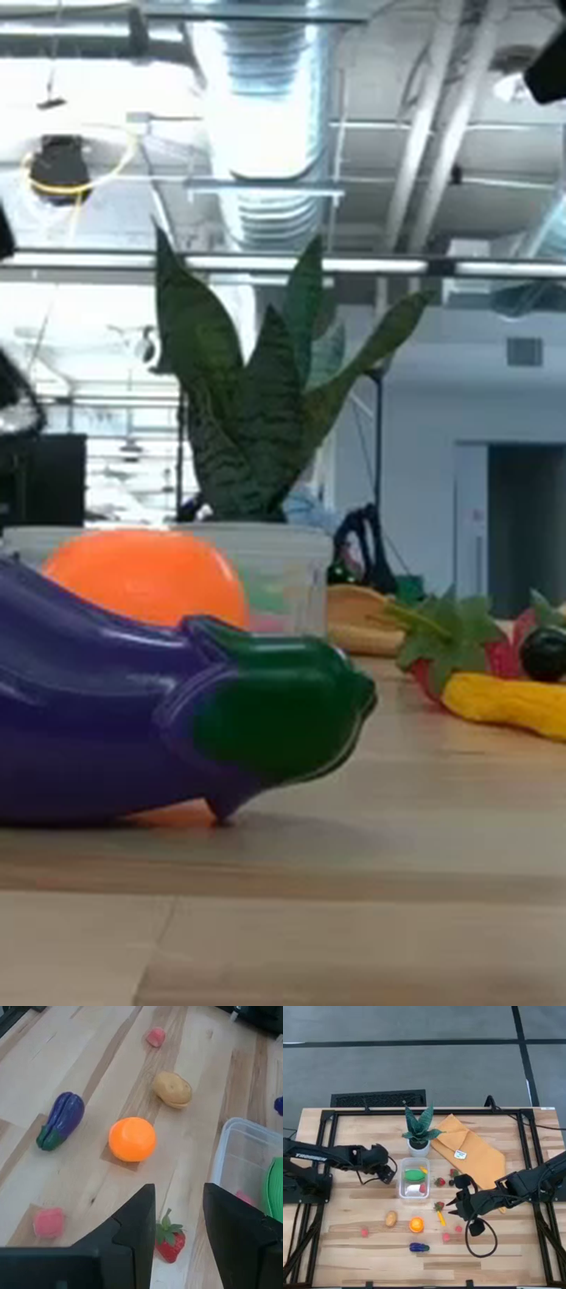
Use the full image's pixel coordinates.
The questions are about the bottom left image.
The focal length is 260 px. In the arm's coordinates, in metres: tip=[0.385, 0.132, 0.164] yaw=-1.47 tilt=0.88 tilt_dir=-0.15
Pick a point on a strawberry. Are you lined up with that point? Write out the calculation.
Strawberry: at (170, 1243)
Where the gripper would land if lowered vertically: (116, 1244)
Gap right in the image ≈ 0.048 m
Gap up in the image ≈ 0.000 m
Image right, in the arm's axes = (cos(yaw), sin(yaw)) = (cos(-1.47), sin(-1.47)) = (0.101, -0.995)
Image up, in the arm's axes = (-sin(yaw), cos(yaw)) = (0.995, 0.101)
Move = gap right · image right + gap up · image up = 0.048 · (0.101, -0.995) + 0.000 · (0.995, 0.101) = (0.005, -0.048) m
Target = tip + move = (0.385, 0.132) + (0.005, -0.048) = (0.390, 0.084) m
Distance to move = √(0.005² + (-0.048)²) = 0.048 m
Lined up (within 0.02 m)? 0.048 ≥ 0.02, so no
